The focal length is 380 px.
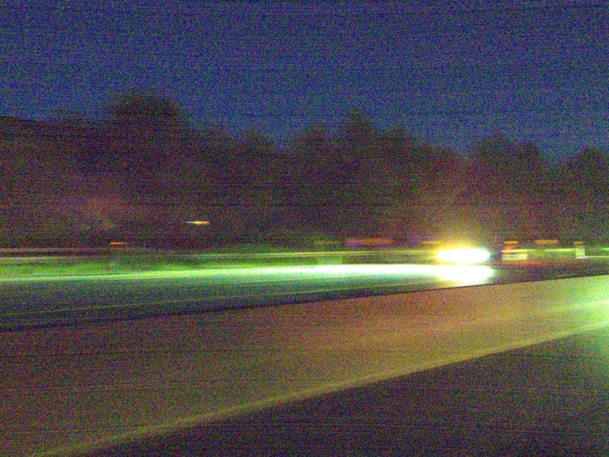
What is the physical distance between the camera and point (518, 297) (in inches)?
222

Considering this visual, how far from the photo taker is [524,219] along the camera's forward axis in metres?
46.4

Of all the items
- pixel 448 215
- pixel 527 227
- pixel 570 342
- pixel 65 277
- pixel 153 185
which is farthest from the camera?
pixel 527 227

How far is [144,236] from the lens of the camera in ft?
78.4

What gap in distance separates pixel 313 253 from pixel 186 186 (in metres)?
10.1

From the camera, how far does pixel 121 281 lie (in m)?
13.1

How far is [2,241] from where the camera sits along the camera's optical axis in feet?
61.7

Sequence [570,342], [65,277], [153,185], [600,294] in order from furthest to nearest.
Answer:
[153,185], [65,277], [600,294], [570,342]

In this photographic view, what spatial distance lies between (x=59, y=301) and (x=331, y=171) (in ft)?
103

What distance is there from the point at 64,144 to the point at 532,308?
29729mm

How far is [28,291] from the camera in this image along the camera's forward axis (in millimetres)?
10114

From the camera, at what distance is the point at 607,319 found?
667 centimetres

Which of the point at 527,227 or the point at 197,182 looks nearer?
the point at 197,182

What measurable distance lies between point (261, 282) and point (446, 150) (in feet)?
125

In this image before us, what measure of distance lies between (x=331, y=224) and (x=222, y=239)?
10.9 meters

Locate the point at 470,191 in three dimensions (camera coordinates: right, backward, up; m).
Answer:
(18.44, -42.86, 3.91)

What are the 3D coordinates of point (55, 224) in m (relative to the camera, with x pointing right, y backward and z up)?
(-14.26, -21.13, 0.25)

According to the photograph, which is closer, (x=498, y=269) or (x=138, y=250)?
(x=498, y=269)

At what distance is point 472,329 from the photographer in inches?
195

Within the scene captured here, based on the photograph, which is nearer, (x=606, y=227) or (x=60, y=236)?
(x=60, y=236)

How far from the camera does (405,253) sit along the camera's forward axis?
31.3m

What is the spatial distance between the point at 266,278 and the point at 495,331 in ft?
31.0

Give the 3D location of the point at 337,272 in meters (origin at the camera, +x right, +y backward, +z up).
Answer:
(1.46, -16.91, -1.87)
